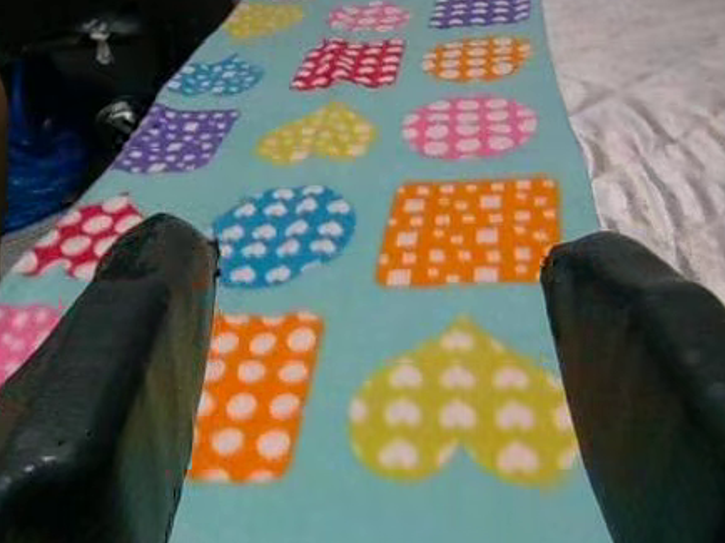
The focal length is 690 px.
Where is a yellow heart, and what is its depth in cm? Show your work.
Position in the image: (334, 132)
Opposite edges: (261, 139), (372, 127)
Size in the image = √((372 - 261)² + (139 - 127)²) = 112 px
Physical size ≈ 11.8 cm
Depth = focal length × physical size / size in the image = 690 × 11.8 / 112 = 72.7 cm
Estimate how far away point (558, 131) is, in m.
0.640
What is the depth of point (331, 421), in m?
0.401
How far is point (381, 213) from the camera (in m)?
0.576
